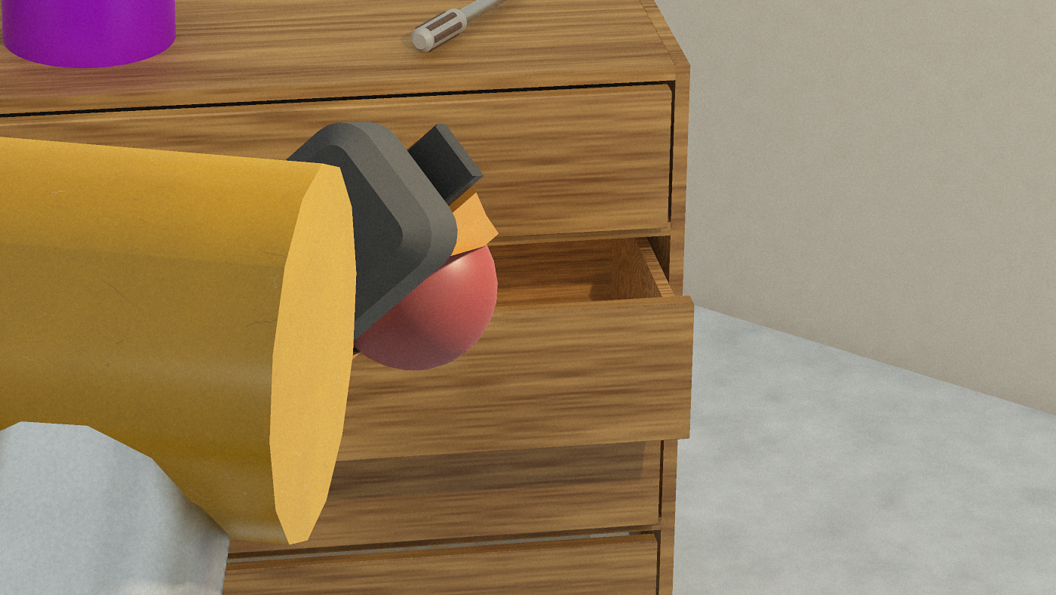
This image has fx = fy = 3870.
deeper object, the point at (356, 337) vs the point at (591, 231) - The point at (591, 231)
foreground pick, the point at (828, 226) vs the point at (366, 26) - The point at (366, 26)
the point at (858, 365) vs the point at (316, 149) nearer - The point at (316, 149)
depth of the point at (1009, 93) - 311 cm
3D distance between the point at (591, 231) and the point at (356, 337) - 156 cm
Euclidean distance the point at (1009, 93) to the point at (858, 365) - 29 cm
